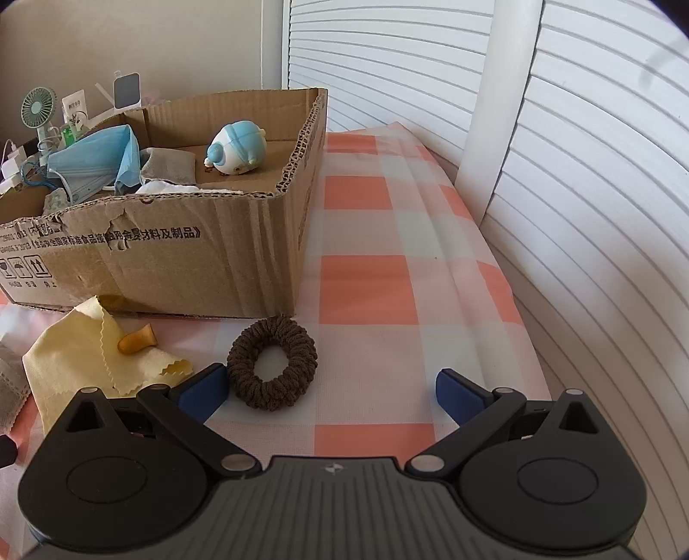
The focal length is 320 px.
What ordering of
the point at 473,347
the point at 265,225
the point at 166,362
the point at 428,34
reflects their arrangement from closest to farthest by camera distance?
1. the point at 265,225
2. the point at 166,362
3. the point at 473,347
4. the point at 428,34

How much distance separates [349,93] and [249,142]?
0.400 meters

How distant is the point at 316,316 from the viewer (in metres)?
0.177

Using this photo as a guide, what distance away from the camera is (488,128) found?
0.248 meters

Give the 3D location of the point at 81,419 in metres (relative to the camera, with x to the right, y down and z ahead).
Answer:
(-0.068, 0.033, 0.062)

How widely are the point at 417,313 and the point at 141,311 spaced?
0.163 metres

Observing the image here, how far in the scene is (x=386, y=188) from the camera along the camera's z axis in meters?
0.275

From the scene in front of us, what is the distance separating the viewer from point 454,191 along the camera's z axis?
0.291 m

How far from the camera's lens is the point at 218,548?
3.3cm

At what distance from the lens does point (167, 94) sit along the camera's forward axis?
70.6 centimetres

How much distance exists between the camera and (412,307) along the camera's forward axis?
18.3cm

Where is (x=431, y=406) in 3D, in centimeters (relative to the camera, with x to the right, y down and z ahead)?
(4.7, 5.2, 14.2)

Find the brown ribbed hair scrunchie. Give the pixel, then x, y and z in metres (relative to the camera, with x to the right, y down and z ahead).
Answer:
(272, 362), at (-0.030, 0.033, 0.157)

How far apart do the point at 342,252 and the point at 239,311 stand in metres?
0.084

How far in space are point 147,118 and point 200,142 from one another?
7.9cm

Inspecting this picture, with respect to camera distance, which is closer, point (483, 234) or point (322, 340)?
point (322, 340)

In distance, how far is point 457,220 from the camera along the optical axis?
249 millimetres

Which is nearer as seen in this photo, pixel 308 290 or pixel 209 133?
pixel 308 290
